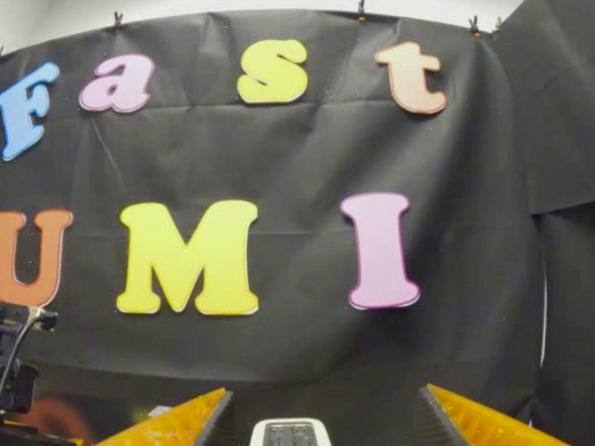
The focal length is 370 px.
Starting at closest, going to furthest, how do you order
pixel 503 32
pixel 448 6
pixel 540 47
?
pixel 540 47, pixel 503 32, pixel 448 6

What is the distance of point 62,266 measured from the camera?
31.71 inches

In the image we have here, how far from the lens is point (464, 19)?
107.2 cm

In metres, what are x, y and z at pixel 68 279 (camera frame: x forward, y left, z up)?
(0.802, 0.594, -0.151)

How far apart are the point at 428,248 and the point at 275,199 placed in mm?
387

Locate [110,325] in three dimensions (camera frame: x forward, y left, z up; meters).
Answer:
(0.780, 0.461, -0.276)

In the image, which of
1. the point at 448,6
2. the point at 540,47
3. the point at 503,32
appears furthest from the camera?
the point at 448,6

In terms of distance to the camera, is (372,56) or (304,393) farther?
(372,56)

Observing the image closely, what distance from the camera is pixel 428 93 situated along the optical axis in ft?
3.03

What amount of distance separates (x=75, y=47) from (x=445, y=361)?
5.098 feet

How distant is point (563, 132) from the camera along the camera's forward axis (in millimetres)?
698

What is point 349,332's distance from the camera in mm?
783

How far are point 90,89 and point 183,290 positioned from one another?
0.74 m

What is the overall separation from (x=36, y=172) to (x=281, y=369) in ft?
3.00

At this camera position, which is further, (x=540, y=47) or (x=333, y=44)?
(x=333, y=44)

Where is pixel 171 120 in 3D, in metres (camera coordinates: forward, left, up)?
(0.900, 0.336, 0.315)

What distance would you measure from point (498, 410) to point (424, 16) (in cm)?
145.4

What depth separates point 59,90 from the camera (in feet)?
2.97

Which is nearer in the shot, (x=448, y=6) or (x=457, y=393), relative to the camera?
(x=457, y=393)

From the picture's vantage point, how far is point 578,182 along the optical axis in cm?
65.3

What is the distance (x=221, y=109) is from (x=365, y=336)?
2.417ft

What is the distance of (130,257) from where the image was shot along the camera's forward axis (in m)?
0.82

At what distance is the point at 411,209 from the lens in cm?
84.5
